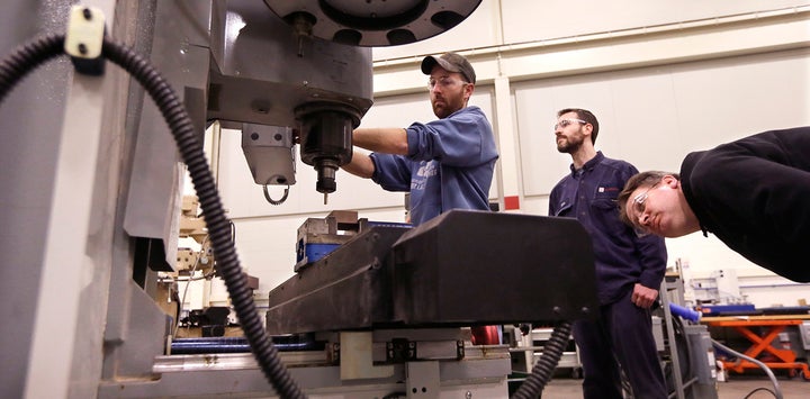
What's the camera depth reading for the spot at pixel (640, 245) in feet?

Maybe 9.3 ft.

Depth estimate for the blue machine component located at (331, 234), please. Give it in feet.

Around 5.6 ft.

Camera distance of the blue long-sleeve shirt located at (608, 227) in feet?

Looks like 9.6 ft.

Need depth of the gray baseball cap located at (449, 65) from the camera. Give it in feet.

7.5 ft or so.

